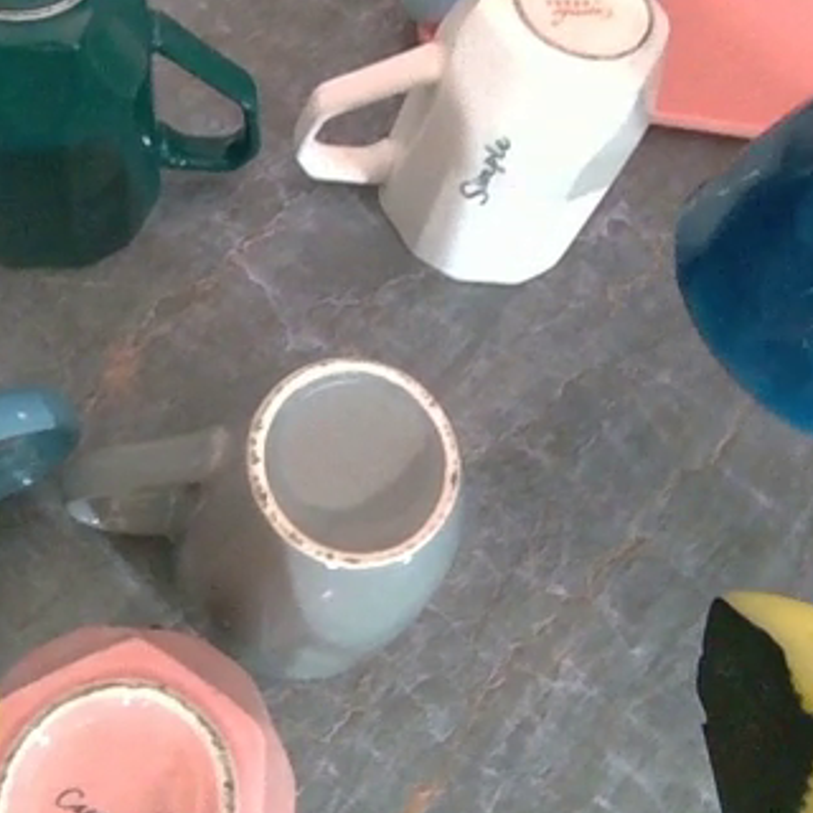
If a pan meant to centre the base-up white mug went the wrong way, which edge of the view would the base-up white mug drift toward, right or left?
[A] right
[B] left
[A]
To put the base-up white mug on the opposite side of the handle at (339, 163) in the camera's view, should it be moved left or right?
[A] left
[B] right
[A]
